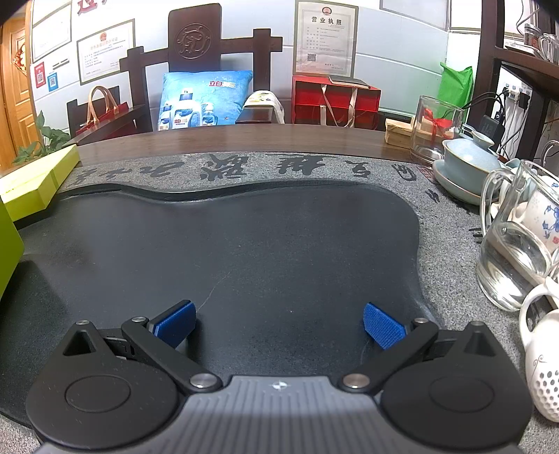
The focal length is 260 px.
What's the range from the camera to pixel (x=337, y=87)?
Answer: That's 37.7in.
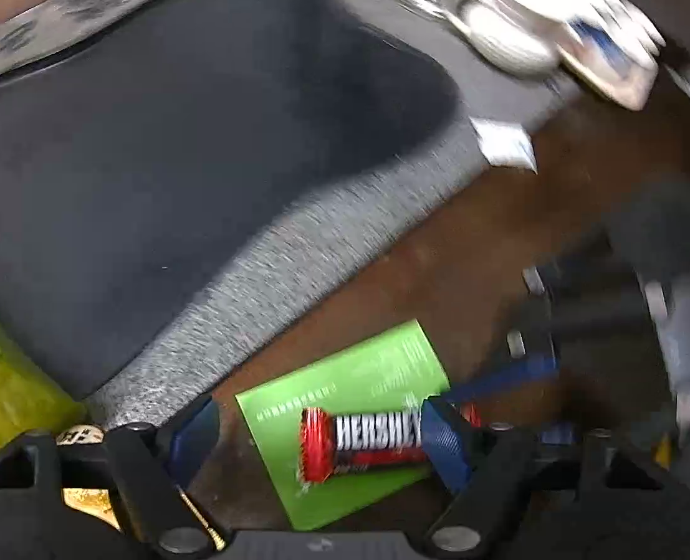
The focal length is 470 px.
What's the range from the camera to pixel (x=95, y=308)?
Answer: That's 8.3in.
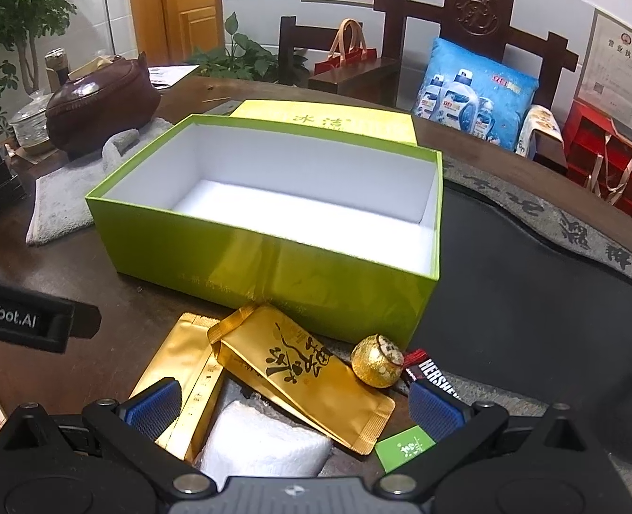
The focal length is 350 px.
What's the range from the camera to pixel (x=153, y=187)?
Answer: That's 13.7in.
